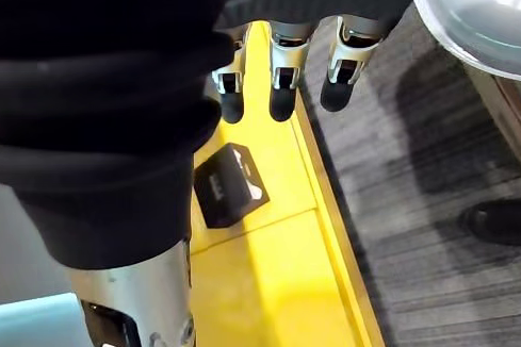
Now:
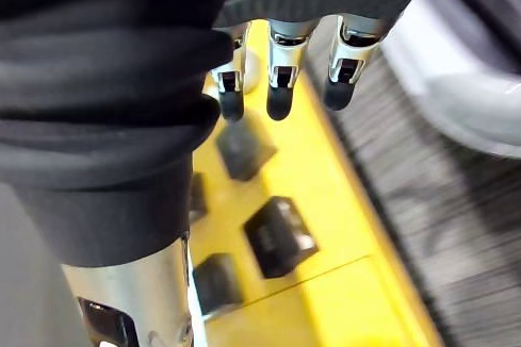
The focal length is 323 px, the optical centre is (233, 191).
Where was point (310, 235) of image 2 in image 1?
[260, 186]
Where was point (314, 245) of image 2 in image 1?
[264, 196]
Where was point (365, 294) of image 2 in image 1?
[307, 244]
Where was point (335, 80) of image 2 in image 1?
on the gripper
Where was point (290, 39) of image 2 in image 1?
on the gripper
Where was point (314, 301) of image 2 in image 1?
[257, 249]
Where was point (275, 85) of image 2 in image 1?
on the gripper
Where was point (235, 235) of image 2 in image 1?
hidden
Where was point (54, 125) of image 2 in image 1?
on the gripper
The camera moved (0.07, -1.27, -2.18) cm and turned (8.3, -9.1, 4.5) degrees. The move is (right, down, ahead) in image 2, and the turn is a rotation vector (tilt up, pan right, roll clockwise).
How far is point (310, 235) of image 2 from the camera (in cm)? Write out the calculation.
Same point in image 1: (260, 186)
Lens distortion: small
Without the rotation = (260, 186) rotated by (-8.3, 9.1, -4.5) degrees = (315, 229)
Disparity in y = 229 - 235 = -6 px, too small to triangulate
Depth by eye ≈ 48.4 cm
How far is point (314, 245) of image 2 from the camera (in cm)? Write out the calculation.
Same point in image 1: (264, 196)
Lens distortion: small
Without the rotation = (264, 196) rotated by (-8.3, 9.1, -4.5) degrees = (320, 239)
Disparity in x = 320 - 314 = 6 px, too small to triangulate
Depth by eye ≈ 47.7 cm
